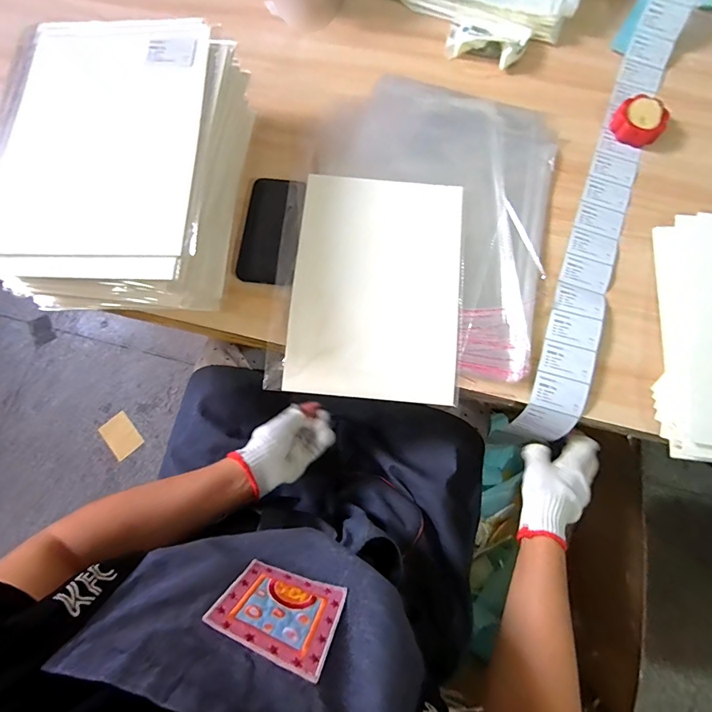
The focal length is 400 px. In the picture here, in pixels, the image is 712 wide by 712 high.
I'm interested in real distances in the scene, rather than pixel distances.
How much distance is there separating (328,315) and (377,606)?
0.308 m

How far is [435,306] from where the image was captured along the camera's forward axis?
498 mm

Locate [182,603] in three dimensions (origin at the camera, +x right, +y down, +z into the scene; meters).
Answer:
(-0.113, 0.161, 0.263)

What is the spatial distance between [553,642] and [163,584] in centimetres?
35.7

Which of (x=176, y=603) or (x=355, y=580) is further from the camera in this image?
(x=355, y=580)

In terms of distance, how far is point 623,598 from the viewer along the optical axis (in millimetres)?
751

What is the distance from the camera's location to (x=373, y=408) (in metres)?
0.673

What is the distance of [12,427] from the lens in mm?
1244

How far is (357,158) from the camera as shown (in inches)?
21.97

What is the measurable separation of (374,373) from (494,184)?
0.302 m

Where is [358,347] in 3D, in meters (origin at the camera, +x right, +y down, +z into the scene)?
(0.003, -0.010, 0.489)

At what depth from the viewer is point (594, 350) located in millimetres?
481

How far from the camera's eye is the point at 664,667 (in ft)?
3.673

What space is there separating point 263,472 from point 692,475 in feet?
4.276

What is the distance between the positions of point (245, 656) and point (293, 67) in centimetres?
70.7

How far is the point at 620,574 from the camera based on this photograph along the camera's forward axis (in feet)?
2.496

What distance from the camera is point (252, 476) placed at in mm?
461

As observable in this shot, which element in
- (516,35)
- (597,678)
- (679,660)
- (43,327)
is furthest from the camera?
(43,327)

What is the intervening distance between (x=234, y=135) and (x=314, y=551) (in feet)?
1.595

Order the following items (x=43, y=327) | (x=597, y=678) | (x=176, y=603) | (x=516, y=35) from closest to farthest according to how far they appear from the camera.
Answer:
(x=176, y=603) → (x=516, y=35) → (x=597, y=678) → (x=43, y=327)

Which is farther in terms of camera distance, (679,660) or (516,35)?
(679,660)

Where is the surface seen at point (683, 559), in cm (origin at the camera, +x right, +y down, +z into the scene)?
(94.8, 58.9, 116.8)

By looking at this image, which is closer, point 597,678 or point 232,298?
point 232,298
